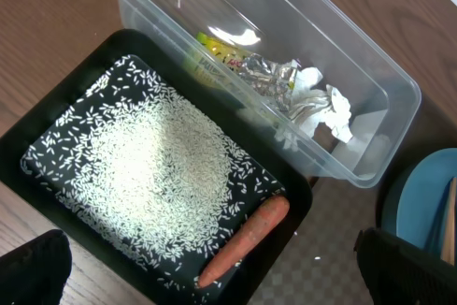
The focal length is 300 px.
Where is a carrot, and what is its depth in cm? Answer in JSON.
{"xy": [268, 215], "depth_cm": 32.1}
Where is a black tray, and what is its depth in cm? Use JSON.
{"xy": [127, 43], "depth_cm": 32.2}
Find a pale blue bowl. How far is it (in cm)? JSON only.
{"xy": [413, 212], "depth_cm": 39.4}
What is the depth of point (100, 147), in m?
0.314
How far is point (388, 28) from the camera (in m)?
0.441
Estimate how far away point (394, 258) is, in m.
0.078
